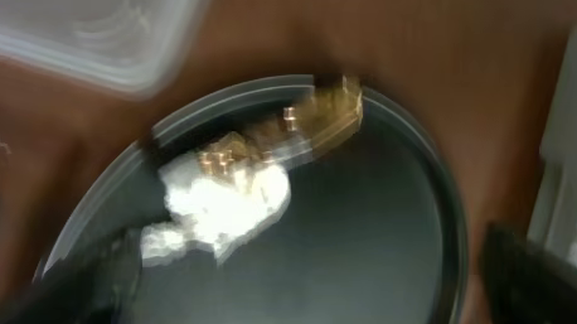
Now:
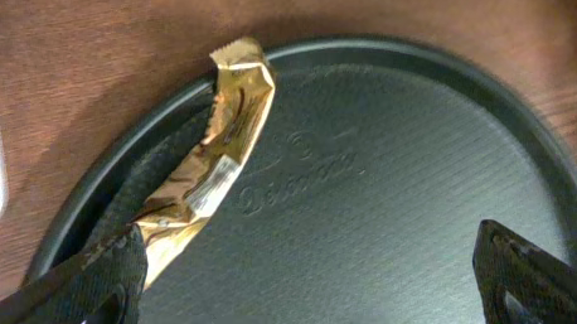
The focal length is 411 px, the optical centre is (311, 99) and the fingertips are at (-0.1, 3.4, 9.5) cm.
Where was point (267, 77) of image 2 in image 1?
[357, 109]
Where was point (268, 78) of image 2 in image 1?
[358, 110]
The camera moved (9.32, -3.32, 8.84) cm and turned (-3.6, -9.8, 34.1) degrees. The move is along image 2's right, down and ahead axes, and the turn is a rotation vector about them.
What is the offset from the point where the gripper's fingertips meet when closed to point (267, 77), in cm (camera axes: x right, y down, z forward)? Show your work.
Same point in image 1: (357, 109)
Lens distortion: small
With the camera's turn undone = (357, 109) rotated by (3.6, 9.8, -34.1) degrees = (416, 35)
Disparity in x = 416 - 267 = 149 px
Pixels from centre = 416 - 311 = 105 px
Depth = (focal length * move right - pixels from centre * move ahead) / disparity = (411 * 9.32 - 105 * 8.84) / 149 = (3830.52 - 928.2) / 149 = 2902.32 / 149 = 19.5 cm
Right of the camera = (x - centre x) * depth / focal length = (267 - 311) * 19.5 / 411 = -2.1 cm
Down from the camera = (y - centre y) * depth / focal length = (77 - 99) * 19.5 / 411 = -1.0 cm
Offset = (right, down, depth) - fingertips = (-2.1, -1.0, 19.5) - (-0.1, 3.4, 9.5) = (-2.0, -4.4, 10.0) cm
Between the fingers? no
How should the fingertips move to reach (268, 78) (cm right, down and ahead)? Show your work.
Same point in image 1: (358, 110)
Lens distortion: small
With the camera's turn undone = (358, 110) rotated by (3.6, 9.8, -34.1) degrees = (418, 35)
Disparity in x = 418 - 268 = 150 px
Pixels from centre = 418 - 311 = 107 px
Depth = (focal length * move right - pixels from centre * move ahead) / disparity = (411 * 9.32 - 107 * 8.84) / 150 = (3830.52 - 945.88) / 150 = 2884.64 / 150 = 19.2 cm
Right of the camera = (x - centre x) * depth / focal length = (268 - 311) * 19.2 / 411 = -2.0 cm
Down from the camera = (y - centre y) * depth / focal length = (78 - 99) * 19.2 / 411 = -1.0 cm
Offset = (right, down, depth) - fingertips = (-2.0, -1.0, 19.2) - (-0.1, 3.4, 9.5) = (-1.9, -4.4, 9.7) cm
Between the fingers? no
